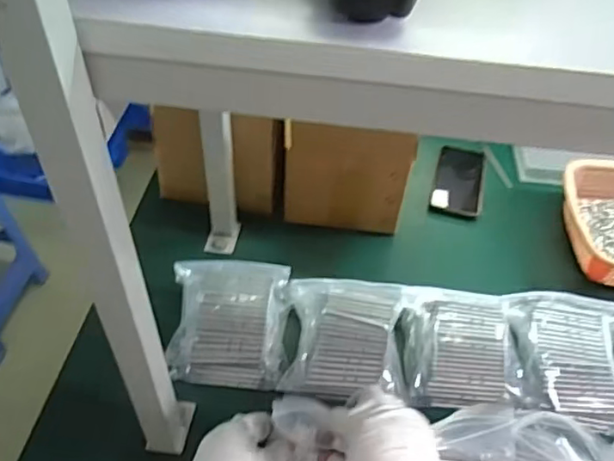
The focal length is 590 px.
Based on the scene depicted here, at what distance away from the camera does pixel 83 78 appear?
0.328m

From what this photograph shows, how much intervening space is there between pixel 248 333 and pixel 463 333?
0.820 feet

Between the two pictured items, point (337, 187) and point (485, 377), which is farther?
point (337, 187)

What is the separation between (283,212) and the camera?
2.842ft

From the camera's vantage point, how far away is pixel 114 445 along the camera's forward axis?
0.644 meters

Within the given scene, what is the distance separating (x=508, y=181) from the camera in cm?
95.3

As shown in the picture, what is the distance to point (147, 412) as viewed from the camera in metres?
0.571

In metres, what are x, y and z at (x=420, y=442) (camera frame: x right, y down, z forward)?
(0.089, 0.167, 0.467)

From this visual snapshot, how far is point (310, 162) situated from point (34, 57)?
1.665 ft

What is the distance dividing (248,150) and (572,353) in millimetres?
485

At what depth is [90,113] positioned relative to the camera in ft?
1.122

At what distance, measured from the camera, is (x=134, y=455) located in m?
0.648

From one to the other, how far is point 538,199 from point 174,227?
561 mm

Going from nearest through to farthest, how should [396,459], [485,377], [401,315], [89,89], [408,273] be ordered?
[89,89] < [396,459] < [485,377] < [401,315] < [408,273]

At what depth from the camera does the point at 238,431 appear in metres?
0.494

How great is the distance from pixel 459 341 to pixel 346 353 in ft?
0.438

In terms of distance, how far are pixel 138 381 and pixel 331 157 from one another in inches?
15.03

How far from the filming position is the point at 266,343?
0.671m

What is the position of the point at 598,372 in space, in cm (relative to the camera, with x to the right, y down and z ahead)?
(33.0, 16.1, 66.9)

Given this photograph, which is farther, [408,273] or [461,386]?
[408,273]

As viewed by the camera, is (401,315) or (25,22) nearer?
(25,22)

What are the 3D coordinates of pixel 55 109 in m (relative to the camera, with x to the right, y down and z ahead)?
(-0.134, -0.065, 0.317)

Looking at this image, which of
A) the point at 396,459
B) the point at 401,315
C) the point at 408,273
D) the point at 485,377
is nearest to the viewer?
the point at 396,459
